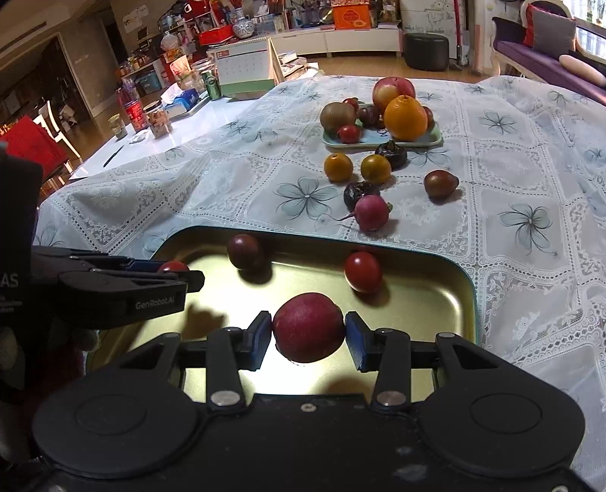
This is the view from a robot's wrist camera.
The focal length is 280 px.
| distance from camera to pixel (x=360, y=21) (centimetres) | 203.2 |
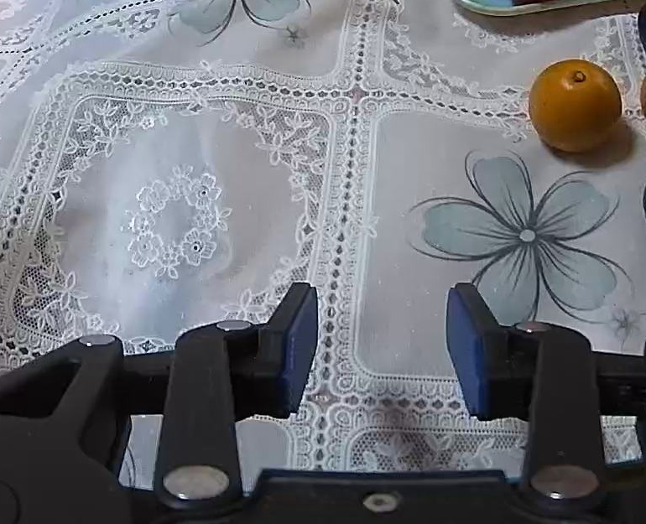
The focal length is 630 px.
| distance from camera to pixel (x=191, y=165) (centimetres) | 24.7 |
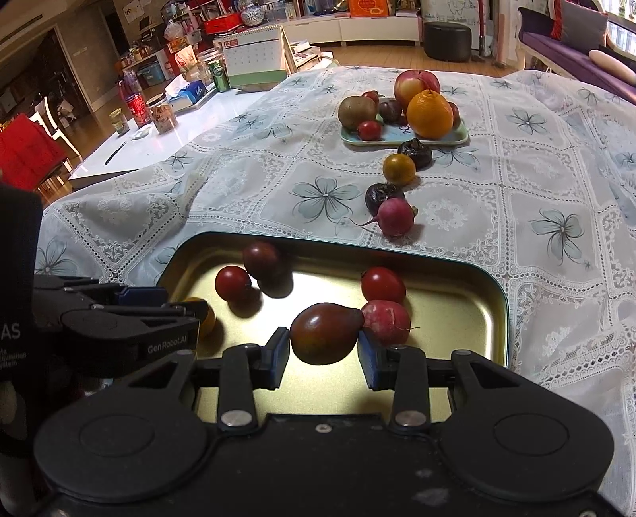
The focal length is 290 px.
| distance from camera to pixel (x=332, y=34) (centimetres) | 224.4 |
